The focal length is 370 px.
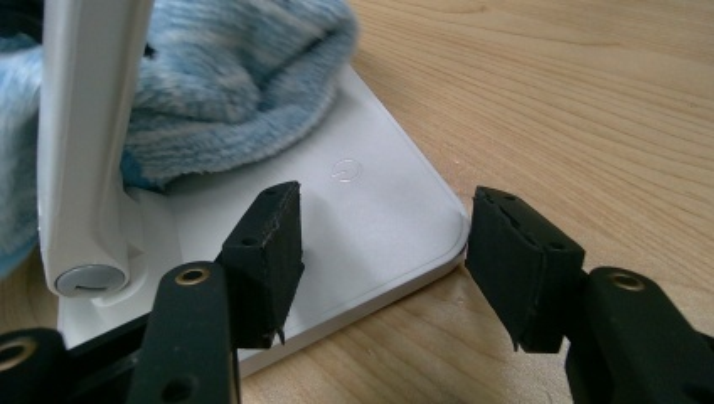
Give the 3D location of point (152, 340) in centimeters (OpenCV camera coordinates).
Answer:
(-2.8, 1.9, 5.0)

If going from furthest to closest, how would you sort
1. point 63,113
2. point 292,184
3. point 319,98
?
point 319,98 > point 292,184 > point 63,113

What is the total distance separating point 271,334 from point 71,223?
0.060 metres

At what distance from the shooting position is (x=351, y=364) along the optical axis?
0.102 metres

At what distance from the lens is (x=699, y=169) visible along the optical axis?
4.71 inches

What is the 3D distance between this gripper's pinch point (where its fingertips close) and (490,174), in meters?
0.047

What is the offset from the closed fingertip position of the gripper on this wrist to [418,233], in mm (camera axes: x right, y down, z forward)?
(10, 3, 0)

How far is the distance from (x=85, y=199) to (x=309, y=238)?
56mm

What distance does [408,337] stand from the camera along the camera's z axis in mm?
104

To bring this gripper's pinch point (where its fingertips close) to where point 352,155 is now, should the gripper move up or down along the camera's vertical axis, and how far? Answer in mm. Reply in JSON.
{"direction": "up", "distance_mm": 24}

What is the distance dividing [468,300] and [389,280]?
0.080ft

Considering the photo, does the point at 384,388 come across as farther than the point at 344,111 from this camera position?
No

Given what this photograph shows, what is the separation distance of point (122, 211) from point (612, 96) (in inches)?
7.22

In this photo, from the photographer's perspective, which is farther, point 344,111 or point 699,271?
point 344,111

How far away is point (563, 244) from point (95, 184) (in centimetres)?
10.2

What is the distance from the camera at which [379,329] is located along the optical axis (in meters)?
0.107

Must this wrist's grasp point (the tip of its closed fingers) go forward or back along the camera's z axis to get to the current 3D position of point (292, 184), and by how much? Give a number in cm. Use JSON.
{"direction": "back", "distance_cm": 1.8}

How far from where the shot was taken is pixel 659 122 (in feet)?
0.435

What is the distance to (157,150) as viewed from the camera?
13.0 centimetres

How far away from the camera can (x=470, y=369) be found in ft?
0.318

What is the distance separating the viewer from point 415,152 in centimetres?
13.1

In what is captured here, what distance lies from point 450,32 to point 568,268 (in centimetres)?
15.2

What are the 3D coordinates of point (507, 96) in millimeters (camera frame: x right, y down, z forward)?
(63, -44, 152)

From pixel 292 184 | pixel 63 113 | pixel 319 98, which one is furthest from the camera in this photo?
pixel 319 98

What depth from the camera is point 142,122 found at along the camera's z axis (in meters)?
0.124

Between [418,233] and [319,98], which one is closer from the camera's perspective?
[418,233]

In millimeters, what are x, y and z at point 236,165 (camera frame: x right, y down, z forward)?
(-43, -13, 131)
